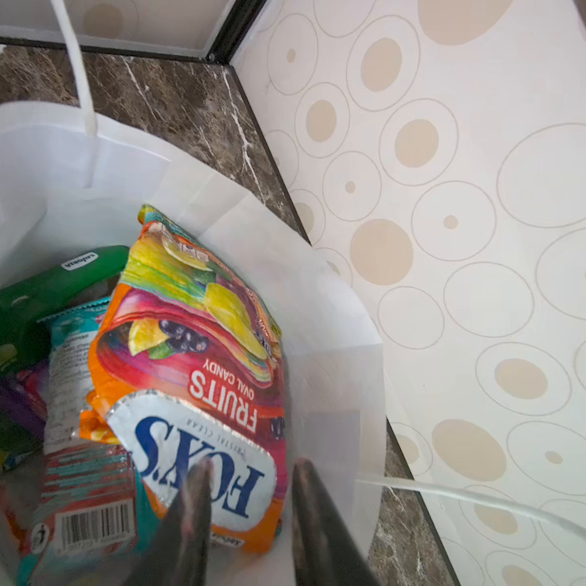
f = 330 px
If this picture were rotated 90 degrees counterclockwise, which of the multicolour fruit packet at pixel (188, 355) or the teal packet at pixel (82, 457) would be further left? The multicolour fruit packet.
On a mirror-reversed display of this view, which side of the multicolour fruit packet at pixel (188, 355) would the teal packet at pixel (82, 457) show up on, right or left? Right.
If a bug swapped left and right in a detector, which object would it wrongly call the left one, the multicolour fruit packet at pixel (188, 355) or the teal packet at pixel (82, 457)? The multicolour fruit packet.
